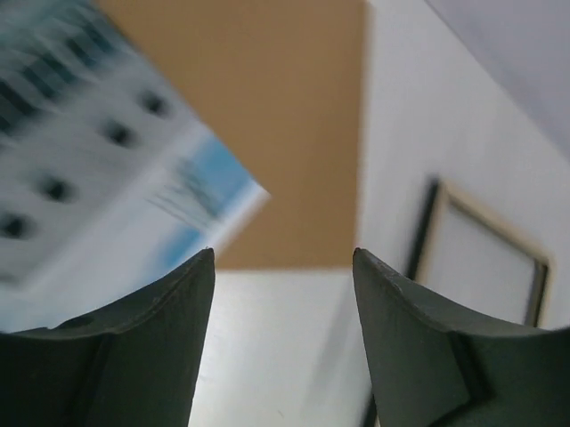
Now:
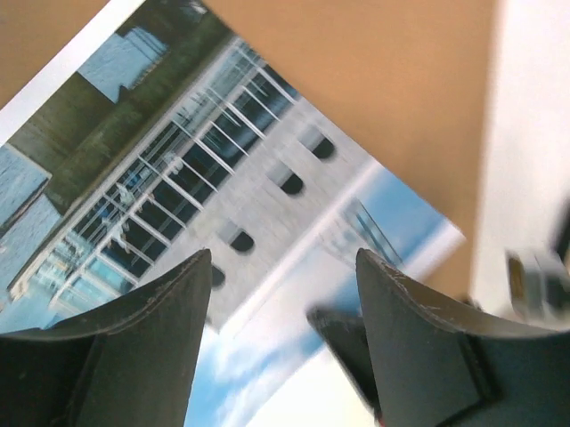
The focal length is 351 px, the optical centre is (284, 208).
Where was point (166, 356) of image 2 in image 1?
on the gripper
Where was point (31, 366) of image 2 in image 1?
on the gripper
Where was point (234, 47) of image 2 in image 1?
out of view
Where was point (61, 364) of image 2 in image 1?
on the gripper
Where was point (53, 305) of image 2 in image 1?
out of view
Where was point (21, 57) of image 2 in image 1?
out of view
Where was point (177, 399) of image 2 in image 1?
on the gripper
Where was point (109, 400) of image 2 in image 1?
on the gripper
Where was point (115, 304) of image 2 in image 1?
on the gripper
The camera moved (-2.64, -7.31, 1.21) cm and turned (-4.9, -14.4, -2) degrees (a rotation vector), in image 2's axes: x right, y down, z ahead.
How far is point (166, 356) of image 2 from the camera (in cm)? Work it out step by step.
Match in image 1: it moves with the camera, so can't triangulate
Depth by eye ≈ 9.5 cm
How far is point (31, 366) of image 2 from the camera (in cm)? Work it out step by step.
Match in image 1: it moves with the camera, so can't triangulate
Depth by eye ≈ 4.9 cm
